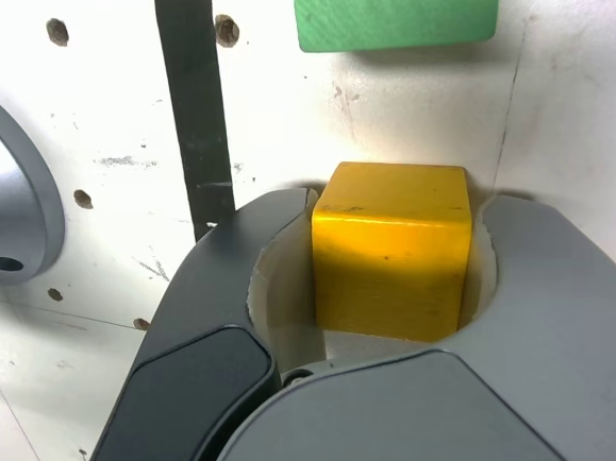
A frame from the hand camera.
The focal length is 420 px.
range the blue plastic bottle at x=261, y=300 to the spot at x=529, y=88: Blue plastic bottle not found.
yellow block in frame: 1.
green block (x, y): x=396, y=11
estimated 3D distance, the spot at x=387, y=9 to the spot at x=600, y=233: 10.2cm.
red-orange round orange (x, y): Not found.
